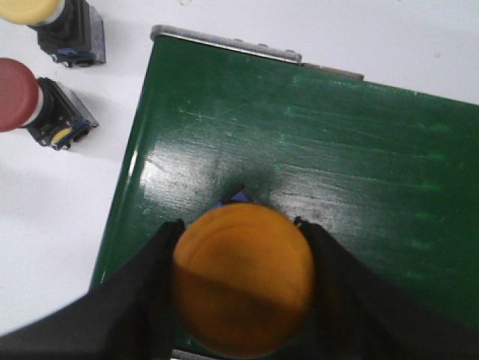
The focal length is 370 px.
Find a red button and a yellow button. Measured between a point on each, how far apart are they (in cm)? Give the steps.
Red button: pixel (19, 85), depth ≈ 18.5 cm
Yellow button: pixel (17, 14), depth ≈ 19.0 cm
Offset in the image plane ≈ 3.8 cm
Depth offset = 19.0 − 18.5 = 0.5 cm
Total distance = √(offset in the image plane² + depth offset²) = √(3.8² + 0.5²) = 3.8 cm
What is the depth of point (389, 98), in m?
0.183
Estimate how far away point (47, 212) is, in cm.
25.5
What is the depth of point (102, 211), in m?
0.254
